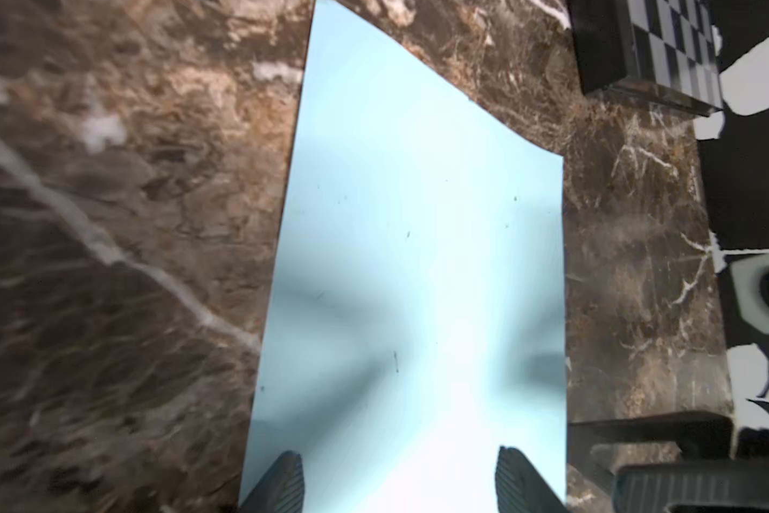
Prompt: Report fingertip-to-blue sheet at (412, 359) range. Measure in cm. Return JSON.
Response: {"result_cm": 3.6}

